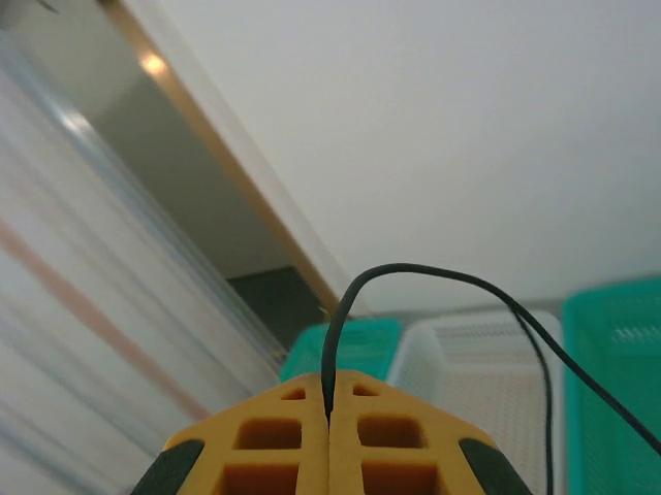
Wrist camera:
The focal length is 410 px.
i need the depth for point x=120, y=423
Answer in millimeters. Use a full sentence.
The range from the camera to point x=120, y=423 is 803 mm.
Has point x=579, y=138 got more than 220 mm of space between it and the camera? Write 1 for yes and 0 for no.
1
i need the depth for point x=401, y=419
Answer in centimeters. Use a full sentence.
The distance between the lens and point x=401, y=419 is 7.2 cm.
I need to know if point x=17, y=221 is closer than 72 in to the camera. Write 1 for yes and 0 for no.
1
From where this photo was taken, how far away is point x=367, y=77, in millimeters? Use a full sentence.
From the viewpoint of this photo, point x=367, y=77 is 611 mm away.
